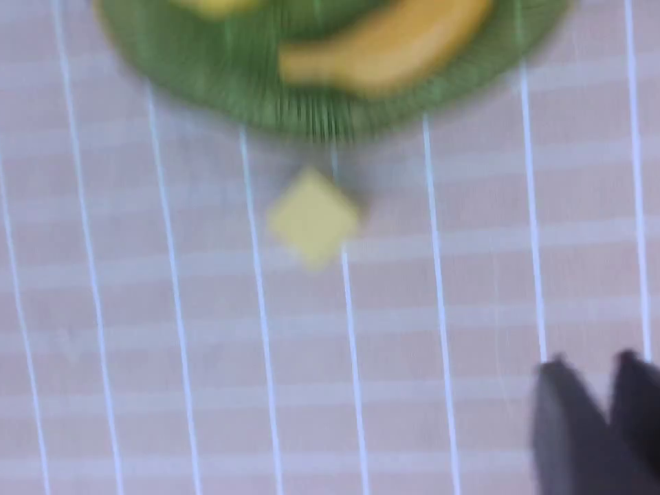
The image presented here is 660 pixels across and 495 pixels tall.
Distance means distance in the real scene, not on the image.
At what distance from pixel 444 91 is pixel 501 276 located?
0.095 metres

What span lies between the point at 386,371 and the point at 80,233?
0.187m

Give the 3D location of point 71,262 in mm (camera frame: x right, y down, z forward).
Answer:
(-146, 9, 358)

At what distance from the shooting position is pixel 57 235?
35.9 cm

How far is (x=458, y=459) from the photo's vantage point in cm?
31.7

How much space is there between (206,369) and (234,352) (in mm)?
20

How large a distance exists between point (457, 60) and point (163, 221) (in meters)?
0.176

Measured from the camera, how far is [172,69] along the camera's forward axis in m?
0.315

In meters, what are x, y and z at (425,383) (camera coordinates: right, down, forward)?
(0.049, 0.070, 0.319)

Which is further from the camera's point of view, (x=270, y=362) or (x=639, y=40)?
(x=270, y=362)

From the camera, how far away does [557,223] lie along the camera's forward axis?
0.299 metres

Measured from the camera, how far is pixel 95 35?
1.123 feet

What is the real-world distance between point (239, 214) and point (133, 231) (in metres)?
0.062

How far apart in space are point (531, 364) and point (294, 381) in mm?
123

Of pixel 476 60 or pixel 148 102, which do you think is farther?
pixel 148 102

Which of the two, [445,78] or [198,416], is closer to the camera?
[445,78]

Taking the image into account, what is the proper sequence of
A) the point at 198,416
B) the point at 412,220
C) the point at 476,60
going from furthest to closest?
the point at 198,416, the point at 412,220, the point at 476,60

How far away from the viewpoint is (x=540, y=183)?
30.0 centimetres

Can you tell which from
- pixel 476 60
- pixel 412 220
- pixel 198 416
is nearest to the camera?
pixel 476 60

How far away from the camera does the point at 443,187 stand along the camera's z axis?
1.017 ft

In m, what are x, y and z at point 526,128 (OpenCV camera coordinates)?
(0.094, -0.057, 0.299)

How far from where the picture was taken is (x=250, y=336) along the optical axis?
339mm

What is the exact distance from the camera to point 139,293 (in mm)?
351
